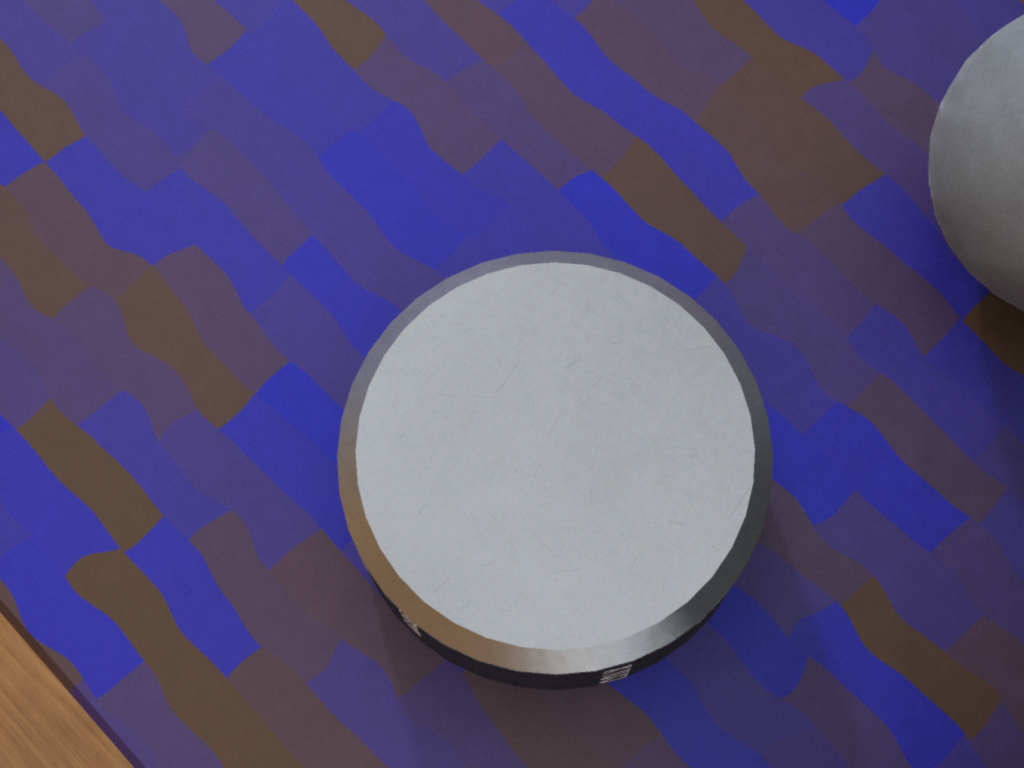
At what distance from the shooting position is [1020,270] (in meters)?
0.332

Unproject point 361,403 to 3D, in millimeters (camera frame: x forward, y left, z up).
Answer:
(331, 29, -4)

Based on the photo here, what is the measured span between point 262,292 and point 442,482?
7.5 centimetres

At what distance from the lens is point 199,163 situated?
384 mm

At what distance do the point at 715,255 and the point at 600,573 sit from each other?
0.089m

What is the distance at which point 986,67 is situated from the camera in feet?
1.092

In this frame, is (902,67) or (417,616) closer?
(417,616)

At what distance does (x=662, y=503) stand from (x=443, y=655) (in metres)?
0.056

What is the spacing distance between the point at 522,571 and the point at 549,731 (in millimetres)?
44

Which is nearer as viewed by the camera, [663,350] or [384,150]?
[663,350]

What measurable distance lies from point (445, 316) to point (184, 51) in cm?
10.5

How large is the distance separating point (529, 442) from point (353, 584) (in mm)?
55

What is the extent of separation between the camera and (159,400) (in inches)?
14.49

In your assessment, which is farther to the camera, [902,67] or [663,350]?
[902,67]

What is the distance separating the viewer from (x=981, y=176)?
0.329 meters

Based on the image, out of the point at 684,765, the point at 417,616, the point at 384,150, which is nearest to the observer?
the point at 417,616

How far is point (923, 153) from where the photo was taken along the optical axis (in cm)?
38.3

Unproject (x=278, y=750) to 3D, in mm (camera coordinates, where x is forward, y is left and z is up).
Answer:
(347, 48, -75)

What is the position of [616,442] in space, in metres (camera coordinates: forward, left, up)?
(0.328, -0.020, -0.011)

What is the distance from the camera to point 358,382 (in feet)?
1.099

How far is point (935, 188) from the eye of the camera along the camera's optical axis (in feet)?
1.134

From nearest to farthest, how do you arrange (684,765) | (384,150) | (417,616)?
(417,616) → (684,765) → (384,150)

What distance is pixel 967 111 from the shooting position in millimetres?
333
